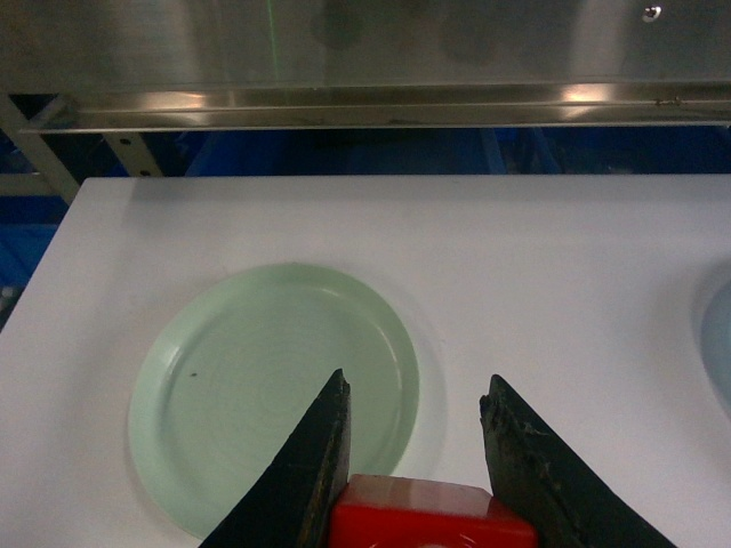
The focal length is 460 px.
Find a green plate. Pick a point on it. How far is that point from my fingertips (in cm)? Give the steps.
Where the fingertips would meet: pixel (414, 387), depth ~ 10.1 cm
Green plate: pixel (230, 378), depth ~ 30.5 cm
Ahead = object depth - fingertip depth = 30.5 - 10.1 = 20.4 cm
Right of the fingertips ~ -10.5 cm
Down from the fingertips ~ 4.0 cm
Straight-line distance = sqrt(ahead**2 + right**2 + down**2) = sqrt(20.4**2 + (-10.5)**2 + 4.0**2) = 23.3 cm
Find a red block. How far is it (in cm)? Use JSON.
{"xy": [433, 515], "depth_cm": 6.9}
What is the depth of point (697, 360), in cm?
30.2
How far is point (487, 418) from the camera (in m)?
0.095
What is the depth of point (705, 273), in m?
0.337
